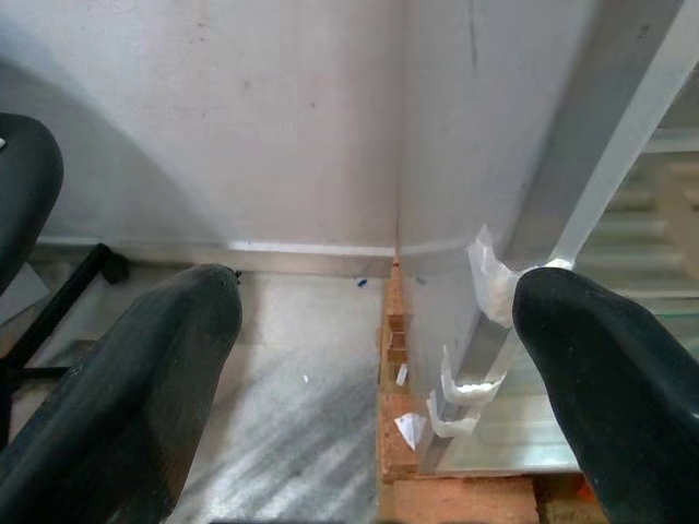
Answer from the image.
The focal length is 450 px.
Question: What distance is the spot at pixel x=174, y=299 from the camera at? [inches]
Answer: 2.9in

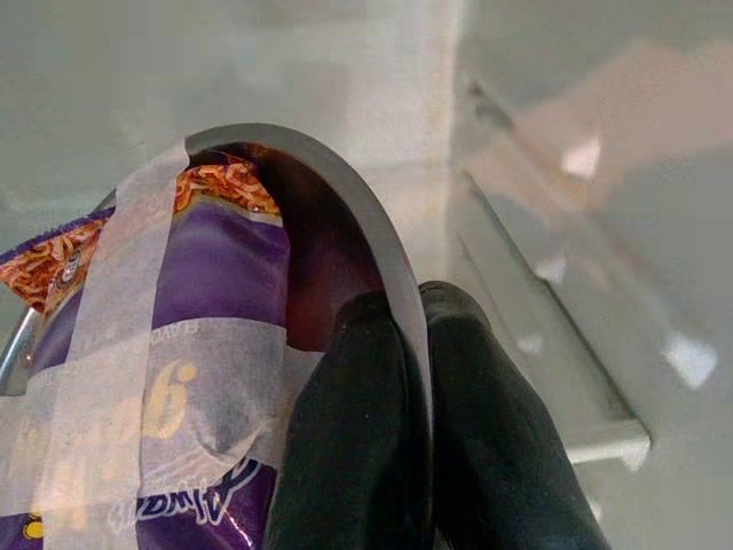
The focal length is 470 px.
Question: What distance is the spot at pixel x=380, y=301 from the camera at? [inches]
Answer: 3.3in

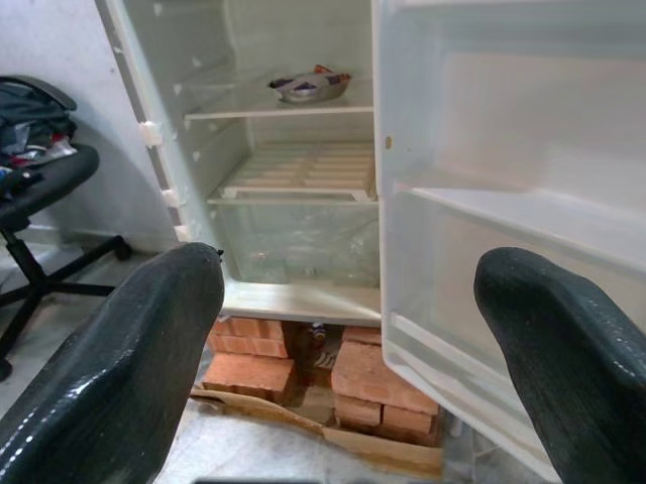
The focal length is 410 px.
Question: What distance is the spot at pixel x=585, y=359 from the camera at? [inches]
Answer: 2.5in

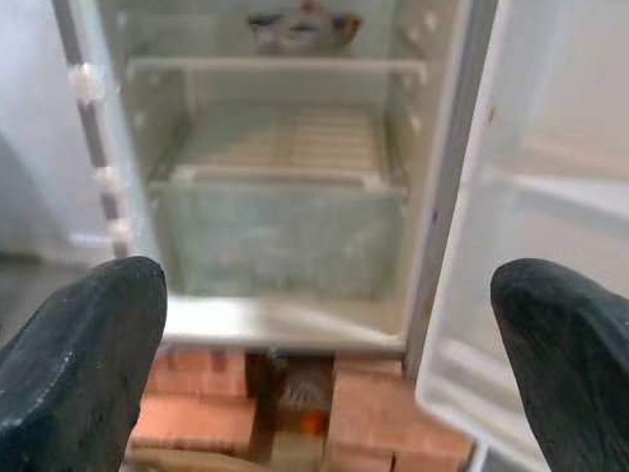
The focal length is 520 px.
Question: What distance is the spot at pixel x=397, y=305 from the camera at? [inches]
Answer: 32.3in

